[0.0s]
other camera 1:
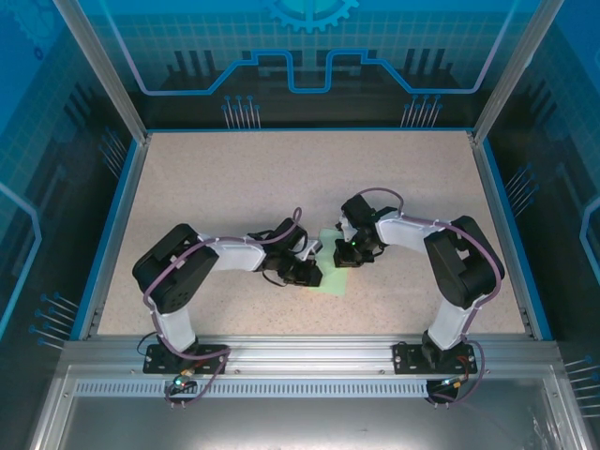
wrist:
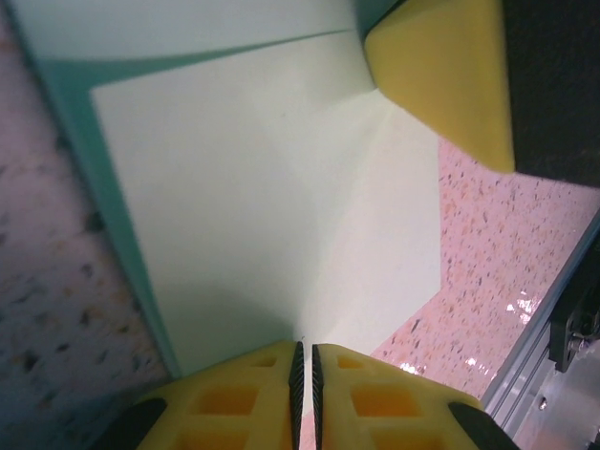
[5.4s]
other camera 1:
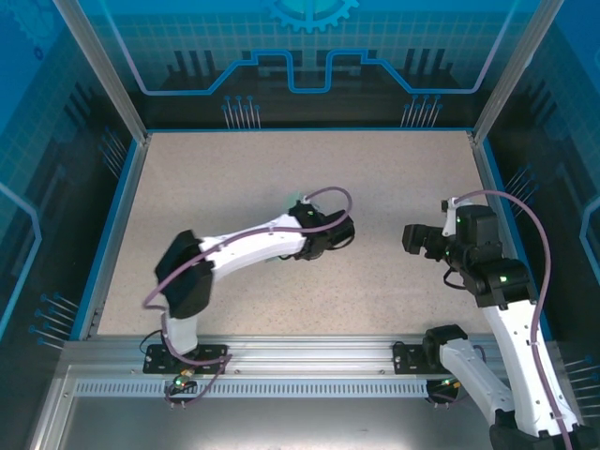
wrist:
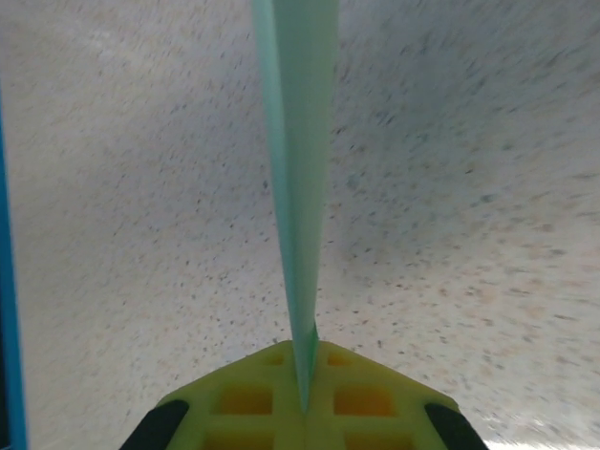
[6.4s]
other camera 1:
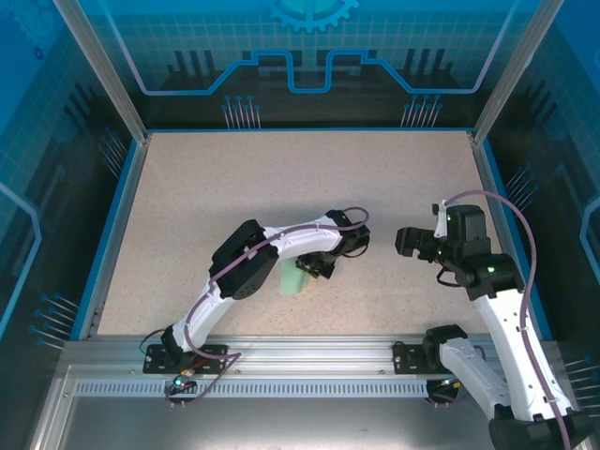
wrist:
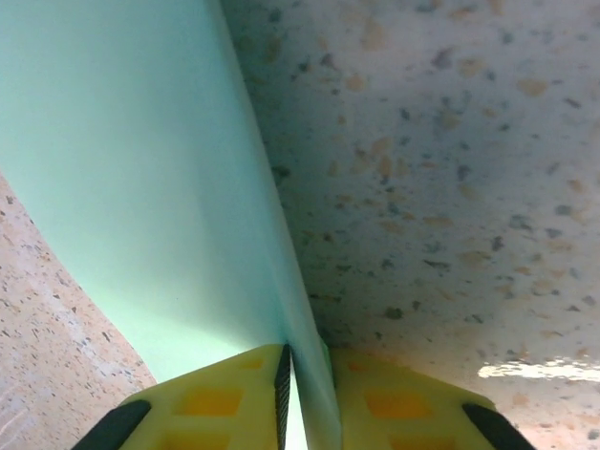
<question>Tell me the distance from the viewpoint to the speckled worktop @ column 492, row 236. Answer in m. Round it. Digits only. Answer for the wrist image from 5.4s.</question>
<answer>0.18</answer>
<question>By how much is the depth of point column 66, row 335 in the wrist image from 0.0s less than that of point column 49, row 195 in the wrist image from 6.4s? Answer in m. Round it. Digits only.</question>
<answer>0.04</answer>
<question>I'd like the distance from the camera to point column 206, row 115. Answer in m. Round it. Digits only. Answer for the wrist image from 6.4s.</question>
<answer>0.07</answer>
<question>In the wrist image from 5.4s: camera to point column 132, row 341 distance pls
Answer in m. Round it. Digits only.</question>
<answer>0.33</answer>
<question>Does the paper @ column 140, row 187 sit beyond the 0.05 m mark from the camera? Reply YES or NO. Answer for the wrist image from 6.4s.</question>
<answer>YES</answer>
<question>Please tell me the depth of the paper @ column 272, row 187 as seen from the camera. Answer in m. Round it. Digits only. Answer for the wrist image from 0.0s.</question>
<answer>0.08</answer>
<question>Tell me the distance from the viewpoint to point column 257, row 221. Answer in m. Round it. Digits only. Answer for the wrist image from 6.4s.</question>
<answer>0.08</answer>
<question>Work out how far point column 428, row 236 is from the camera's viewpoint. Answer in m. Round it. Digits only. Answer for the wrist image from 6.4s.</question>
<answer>0.06</answer>
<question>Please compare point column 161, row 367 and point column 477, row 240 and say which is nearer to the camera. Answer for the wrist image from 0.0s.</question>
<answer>point column 161, row 367</answer>
